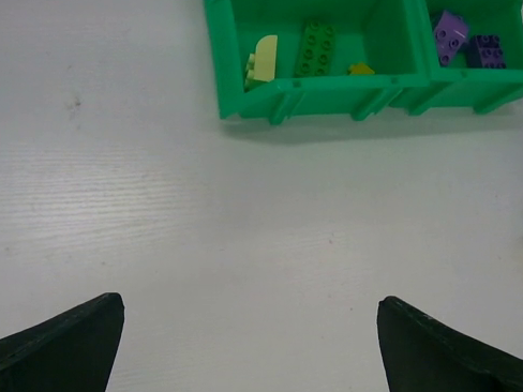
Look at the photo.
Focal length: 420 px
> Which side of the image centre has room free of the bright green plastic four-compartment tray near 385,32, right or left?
Left.
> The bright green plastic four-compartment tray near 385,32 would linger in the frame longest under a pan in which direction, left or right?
Right.
